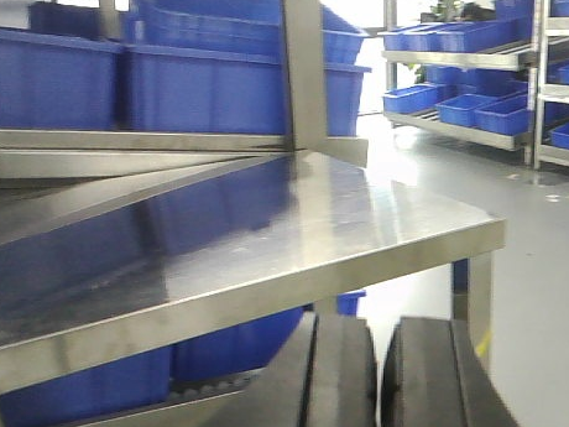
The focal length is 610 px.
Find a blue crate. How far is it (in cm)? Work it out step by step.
Location: (32, 71)
Edge pixels: (48, 128), (51, 35)
Size in pixels = √((51 - 48)² + (128 - 35)²) = 93 px
True size ≈ 14.2 cm
Distance = focal length · true size / size in pixels = 610 · 14.2 / 93 = 93.1 cm
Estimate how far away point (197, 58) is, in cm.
112.1
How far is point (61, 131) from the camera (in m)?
0.96
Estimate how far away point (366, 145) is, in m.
1.25
